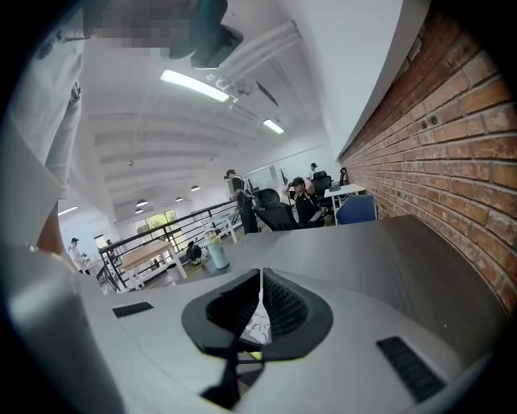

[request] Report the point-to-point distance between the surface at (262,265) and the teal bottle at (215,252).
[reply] ~0.25 m
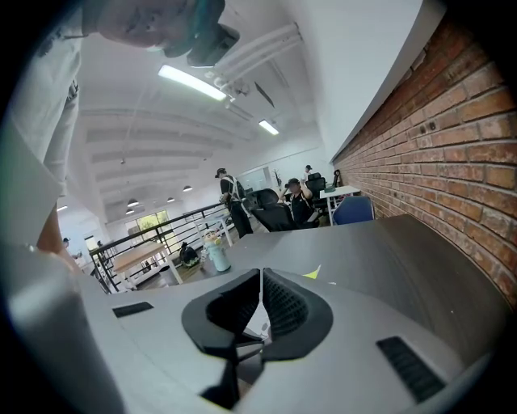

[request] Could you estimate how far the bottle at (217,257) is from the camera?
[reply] ~0.58 m
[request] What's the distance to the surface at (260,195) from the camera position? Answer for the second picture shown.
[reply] ~1.15 m
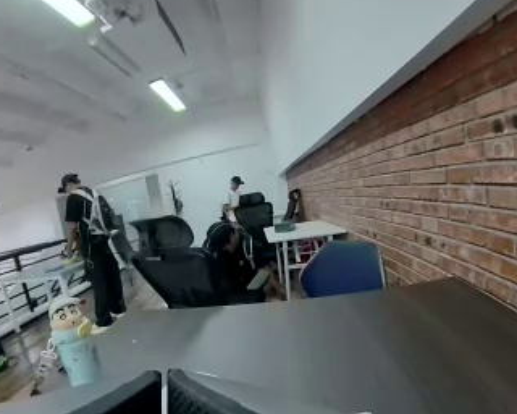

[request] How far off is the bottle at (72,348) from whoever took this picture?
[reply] ~0.31 m
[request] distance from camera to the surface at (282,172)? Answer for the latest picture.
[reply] ~4.37 m
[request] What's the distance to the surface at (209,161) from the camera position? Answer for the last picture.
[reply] ~5.08 m
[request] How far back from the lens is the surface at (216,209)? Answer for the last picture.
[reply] ~5.10 m
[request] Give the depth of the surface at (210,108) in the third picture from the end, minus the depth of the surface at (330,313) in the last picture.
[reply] 1.74 m
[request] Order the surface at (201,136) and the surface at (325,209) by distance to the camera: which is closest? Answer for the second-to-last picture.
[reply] the surface at (325,209)
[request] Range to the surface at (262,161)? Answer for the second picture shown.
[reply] ~5.20 m
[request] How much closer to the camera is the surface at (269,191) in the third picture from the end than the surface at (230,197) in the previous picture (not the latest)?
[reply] 1.45 m
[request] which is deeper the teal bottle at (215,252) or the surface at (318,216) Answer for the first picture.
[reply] the surface at (318,216)
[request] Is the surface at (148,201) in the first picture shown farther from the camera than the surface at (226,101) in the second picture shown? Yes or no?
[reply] yes
